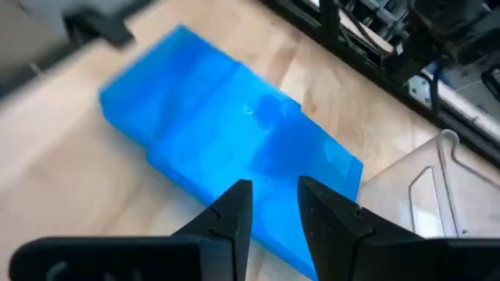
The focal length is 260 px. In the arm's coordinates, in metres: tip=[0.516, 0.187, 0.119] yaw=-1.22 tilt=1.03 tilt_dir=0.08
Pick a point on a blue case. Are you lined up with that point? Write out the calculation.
Blue case: pixel (223, 131)
Going straight down, the gripper lands at: (203, 246)
Offset right in the picture ≈ -0.004 m
Offset up in the picture ≈ 0.082 m
Picture right, in the arm's axes = (cos(yaw), sin(yaw)) = (cos(-1.22), sin(-1.22)) = (0.344, -0.939)
Picture up, in the arm's axes = (-sin(yaw), cos(yaw)) = (0.939, 0.344)
Move = offset right × picture right + offset up × picture up = -0.004 × (0.344, -0.939) + 0.082 × (0.939, 0.344) = (0.076, 0.032) m
Goal = tip + move = (0.516, 0.187) + (0.076, 0.032) = (0.592, 0.219) m
Distance to move = √(0.076² + 0.032²) = 0.082 m
Lined up (within 0.02 m)? 0.082 ≥ 0.02, so no
